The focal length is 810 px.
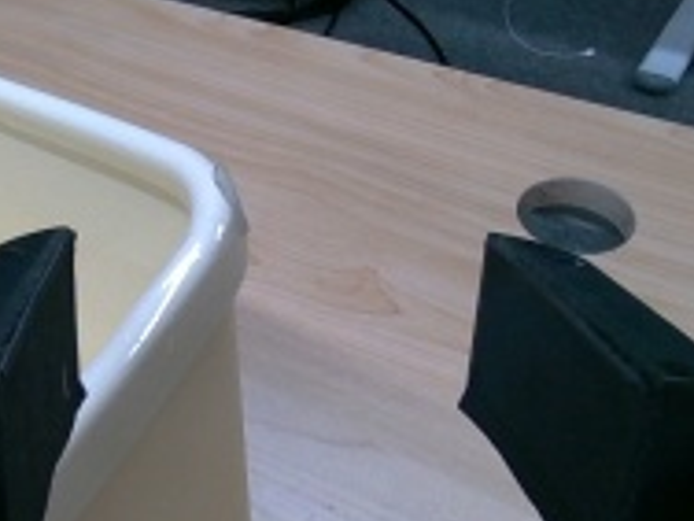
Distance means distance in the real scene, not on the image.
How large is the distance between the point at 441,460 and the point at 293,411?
0.186 feet

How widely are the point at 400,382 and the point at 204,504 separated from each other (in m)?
0.124

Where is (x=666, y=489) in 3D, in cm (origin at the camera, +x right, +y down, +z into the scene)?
(2.7, 2.0, 7.6)

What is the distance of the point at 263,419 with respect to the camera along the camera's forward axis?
0.310 meters

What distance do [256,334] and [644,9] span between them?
1591 mm

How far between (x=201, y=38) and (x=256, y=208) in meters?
0.165

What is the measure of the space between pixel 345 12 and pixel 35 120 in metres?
1.604

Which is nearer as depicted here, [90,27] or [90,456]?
[90,456]

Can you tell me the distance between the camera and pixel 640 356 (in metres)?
0.076

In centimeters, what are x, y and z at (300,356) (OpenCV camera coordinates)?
(-2.0, 3.9, 33.0)

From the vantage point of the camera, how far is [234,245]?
6.54 inches

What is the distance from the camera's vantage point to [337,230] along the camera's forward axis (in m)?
0.379

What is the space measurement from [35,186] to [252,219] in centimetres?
17.9

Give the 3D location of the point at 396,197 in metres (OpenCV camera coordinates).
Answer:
(0.022, -0.030, 0.394)

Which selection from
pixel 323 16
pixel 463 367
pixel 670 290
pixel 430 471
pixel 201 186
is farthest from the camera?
pixel 323 16

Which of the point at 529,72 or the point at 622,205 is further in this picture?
the point at 529,72

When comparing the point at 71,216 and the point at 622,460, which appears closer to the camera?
the point at 622,460

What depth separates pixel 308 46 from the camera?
0.487 metres

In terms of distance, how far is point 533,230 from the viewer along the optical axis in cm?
38.3

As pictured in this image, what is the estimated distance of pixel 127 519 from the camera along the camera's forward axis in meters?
0.175

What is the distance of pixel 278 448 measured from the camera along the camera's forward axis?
301 millimetres

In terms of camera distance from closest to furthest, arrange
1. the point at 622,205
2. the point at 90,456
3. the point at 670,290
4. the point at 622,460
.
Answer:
the point at 622,460 → the point at 90,456 → the point at 670,290 → the point at 622,205

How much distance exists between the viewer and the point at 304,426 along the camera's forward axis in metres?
0.308
